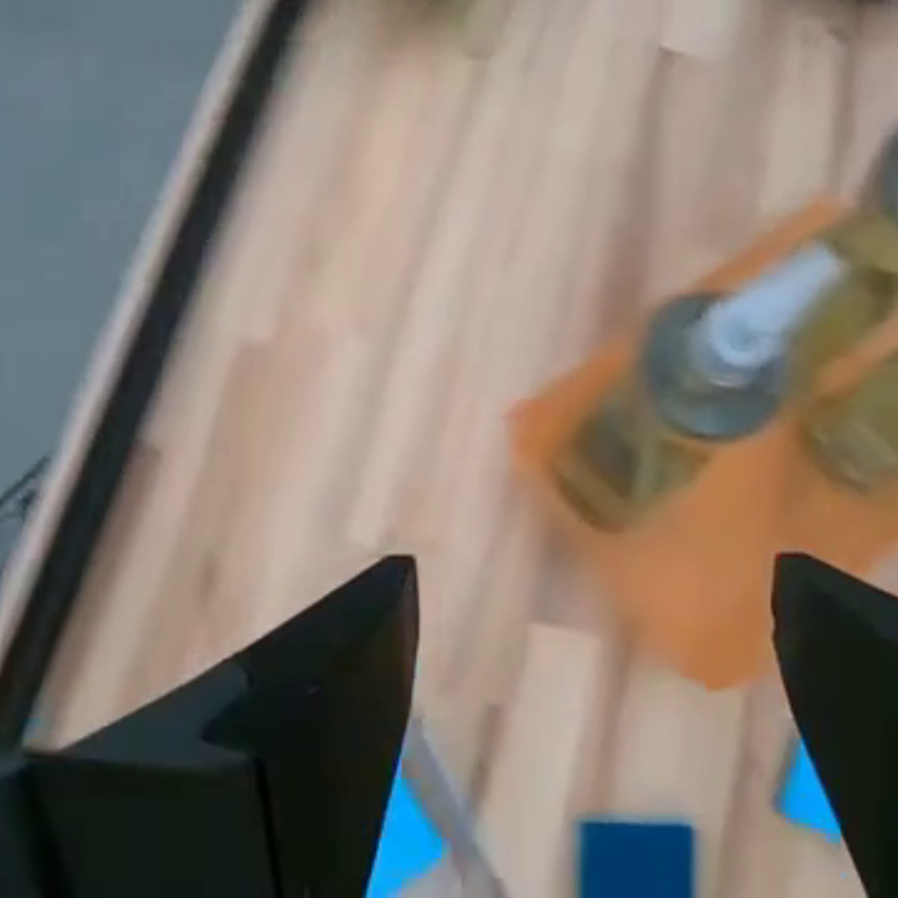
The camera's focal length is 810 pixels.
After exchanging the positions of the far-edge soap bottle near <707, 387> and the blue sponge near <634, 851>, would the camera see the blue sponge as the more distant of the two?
no

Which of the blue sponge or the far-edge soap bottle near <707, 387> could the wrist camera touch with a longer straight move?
the blue sponge

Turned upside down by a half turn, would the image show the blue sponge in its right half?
no

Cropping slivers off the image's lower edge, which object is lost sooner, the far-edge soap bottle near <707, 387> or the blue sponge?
the blue sponge

